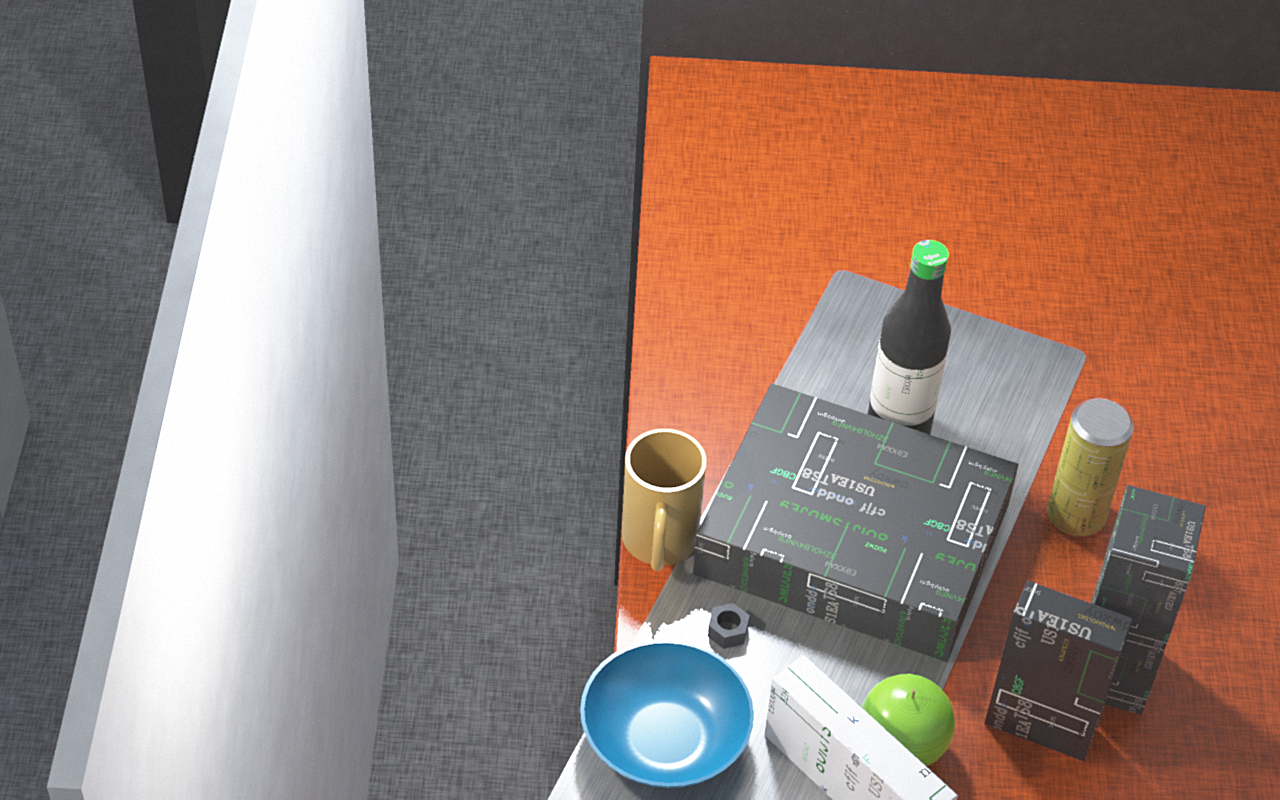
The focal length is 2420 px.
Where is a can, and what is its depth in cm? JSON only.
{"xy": [1090, 467], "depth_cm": 207.0}
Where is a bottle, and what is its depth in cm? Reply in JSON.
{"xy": [913, 345], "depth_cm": 209.3}
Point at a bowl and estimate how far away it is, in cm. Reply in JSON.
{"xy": [667, 713], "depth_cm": 200.4}
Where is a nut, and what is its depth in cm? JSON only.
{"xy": [728, 616], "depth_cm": 206.5}
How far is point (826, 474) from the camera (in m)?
2.104
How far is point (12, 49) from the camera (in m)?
3.900
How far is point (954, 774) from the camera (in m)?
1.982
